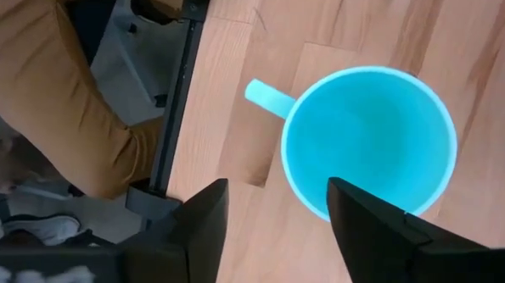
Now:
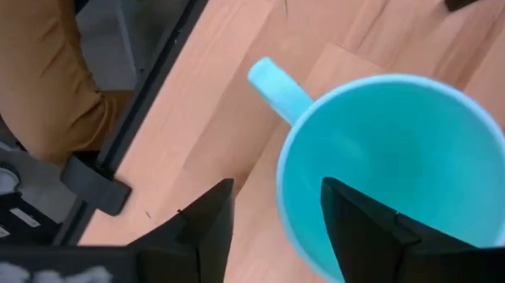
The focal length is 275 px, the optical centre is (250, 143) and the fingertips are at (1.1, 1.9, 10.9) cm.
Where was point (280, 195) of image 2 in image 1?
[291, 182]
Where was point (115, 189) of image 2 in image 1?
[169, 204]
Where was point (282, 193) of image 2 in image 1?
[292, 180]
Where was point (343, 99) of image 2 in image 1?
[320, 93]
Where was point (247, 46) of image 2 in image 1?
[240, 66]
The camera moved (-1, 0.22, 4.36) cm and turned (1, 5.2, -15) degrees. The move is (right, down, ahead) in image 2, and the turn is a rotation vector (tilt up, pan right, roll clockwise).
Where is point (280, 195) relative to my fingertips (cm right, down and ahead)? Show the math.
Same point in image 1: (291, 182)
Lens distortion: small
Corrected for the turn = (291, 182) rotated by (-1, -5.2, 15) degrees = (254, 193)
Parallax in x = 254 - 280 = -26 px
Pixels from centre = 254 - 250 = 4 px
Depth = (focal length * move right - pixels from centre * move ahead) / parallax = (275 * (-1) - 4 * 4.36) / (-26) = (-275 - 17.44) / (-26) = -292.44 / (-26) = 11.2 cm
Right of the camera = (x - centre x) * depth / focal length = (280 - 250) * 11.2 / 275 = 1.2 cm
Down from the camera = (y - centre y) * depth / focal length = (195 - 143) * 11.2 / 275 = 2.1 cm
From the fingertips = (right, down, depth) - fingertips = (1.2, 2.1, 11.2) - (1.1, 1.9, 10.9) = (0.1, 0.2, 0.3) cm
Between the fingers? yes
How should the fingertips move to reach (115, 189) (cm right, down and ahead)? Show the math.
Same point in image 1: (169, 204)
Lens distortion: small
Corrected for the turn = (169, 204) rotated by (-1, -5.2, 15) degrees = (127, 184)
Parallax in x = 127 - 115 = 12 px
Pixels from centre = 127 - 250 = -123 px
Depth = (focal length * move right - pixels from centre * move ahead) / parallax = (275 * (-1) - (-123) * 4.36) / 12 = (-275 - (-536.28)) / 12 = 261.28 / 12 = 21.8 cm
Right of the camera = (x - centre x) * depth / focal length = (115 - 250) * 21.8 / 275 = -10.7 cm
Down from the camera = (y - centre y) * depth / focal length = (189 - 143) * 21.8 / 275 = 3.6 cm
From the fingertips = (right, down, depth) - fingertips = (-10.7, 3.6, 21.8) - (1.1, 1.9, 10.9) = (-11.8, 1.7, 10.9) cm
Between the fingers? no
